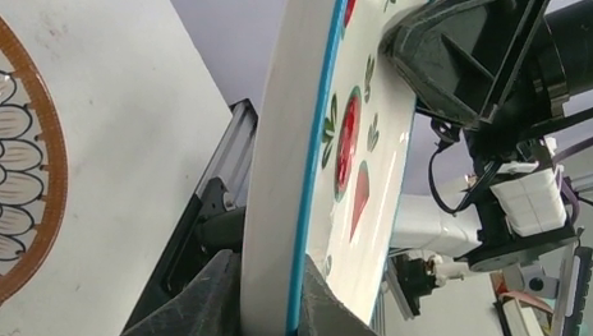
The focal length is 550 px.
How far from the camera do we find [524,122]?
0.39m

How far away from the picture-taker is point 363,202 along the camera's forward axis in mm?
224

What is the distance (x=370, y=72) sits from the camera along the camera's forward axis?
208 millimetres

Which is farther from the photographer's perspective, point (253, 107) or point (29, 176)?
point (253, 107)

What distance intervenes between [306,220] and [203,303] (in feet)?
0.08

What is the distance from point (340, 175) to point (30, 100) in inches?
10.20

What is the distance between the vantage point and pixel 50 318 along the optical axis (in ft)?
1.24

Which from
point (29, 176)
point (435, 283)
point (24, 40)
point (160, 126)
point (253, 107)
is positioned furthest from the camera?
point (435, 283)

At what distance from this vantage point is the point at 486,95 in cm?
27.9

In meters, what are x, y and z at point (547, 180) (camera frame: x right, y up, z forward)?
(0.192, -0.010, 0.425)

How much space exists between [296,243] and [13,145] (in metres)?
0.31

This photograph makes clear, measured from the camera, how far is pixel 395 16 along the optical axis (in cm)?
22.9

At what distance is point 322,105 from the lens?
3.70 inches

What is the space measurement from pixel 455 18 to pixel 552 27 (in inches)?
5.03

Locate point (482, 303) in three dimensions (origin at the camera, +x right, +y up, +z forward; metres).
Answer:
(1.028, -0.750, 3.034)

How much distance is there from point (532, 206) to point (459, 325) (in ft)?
8.77

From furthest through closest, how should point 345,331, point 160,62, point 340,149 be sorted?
point 160,62 → point 340,149 → point 345,331

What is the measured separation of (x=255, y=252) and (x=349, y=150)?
99 millimetres

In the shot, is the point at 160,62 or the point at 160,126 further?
the point at 160,62

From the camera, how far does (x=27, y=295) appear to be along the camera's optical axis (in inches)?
14.52

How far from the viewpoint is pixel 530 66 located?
357mm

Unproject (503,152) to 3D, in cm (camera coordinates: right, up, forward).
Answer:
(15.0, 1.1, 40.4)

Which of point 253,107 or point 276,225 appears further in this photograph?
point 253,107
